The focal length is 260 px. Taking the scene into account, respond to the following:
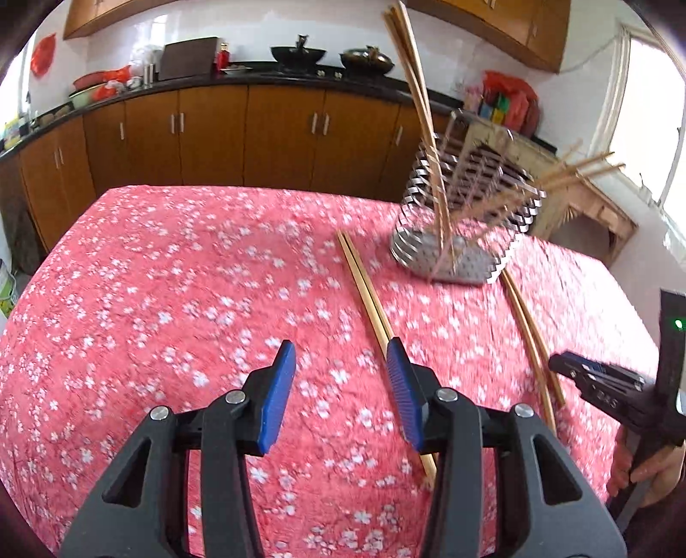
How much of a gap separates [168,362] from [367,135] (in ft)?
4.350

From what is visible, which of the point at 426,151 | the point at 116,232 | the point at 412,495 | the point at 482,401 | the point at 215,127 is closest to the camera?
the point at 412,495

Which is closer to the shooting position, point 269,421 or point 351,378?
point 269,421

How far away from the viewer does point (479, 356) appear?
7.97 inches

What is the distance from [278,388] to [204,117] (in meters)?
1.402

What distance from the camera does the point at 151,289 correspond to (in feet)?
0.614

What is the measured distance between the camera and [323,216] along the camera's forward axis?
313 mm

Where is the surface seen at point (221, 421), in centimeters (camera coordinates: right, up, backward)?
(-3.4, -4.0, -6.1)

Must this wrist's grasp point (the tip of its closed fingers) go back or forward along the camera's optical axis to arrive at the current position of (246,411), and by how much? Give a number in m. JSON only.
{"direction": "back", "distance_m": 0.060}

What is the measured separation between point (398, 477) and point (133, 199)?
0.423 metres

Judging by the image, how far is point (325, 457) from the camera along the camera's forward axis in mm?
129

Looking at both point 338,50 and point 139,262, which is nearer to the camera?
point 139,262

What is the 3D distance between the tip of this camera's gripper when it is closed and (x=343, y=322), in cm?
7.6

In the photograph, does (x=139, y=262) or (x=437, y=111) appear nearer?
(x=139, y=262)

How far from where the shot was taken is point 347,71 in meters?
1.158

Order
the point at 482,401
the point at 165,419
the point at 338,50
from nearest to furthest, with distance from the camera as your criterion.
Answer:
the point at 165,419 → the point at 482,401 → the point at 338,50

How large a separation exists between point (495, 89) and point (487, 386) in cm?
205.7

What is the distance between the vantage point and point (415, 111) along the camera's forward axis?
1.102m

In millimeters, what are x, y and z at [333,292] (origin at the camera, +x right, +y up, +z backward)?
(-7, -12, -227)

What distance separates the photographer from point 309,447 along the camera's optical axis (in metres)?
0.132

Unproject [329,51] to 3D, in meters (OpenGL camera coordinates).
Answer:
(-0.078, 1.445, -1.217)

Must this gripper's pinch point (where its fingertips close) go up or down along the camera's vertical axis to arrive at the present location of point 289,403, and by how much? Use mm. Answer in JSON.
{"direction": "down", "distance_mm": 43}

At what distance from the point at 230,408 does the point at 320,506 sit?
0.097 m

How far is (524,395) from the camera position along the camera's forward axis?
177mm

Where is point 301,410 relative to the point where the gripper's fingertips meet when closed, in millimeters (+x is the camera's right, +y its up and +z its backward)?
(-25, -47, -19)

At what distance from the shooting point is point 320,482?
0.117 m

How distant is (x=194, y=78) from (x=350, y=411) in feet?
5.323
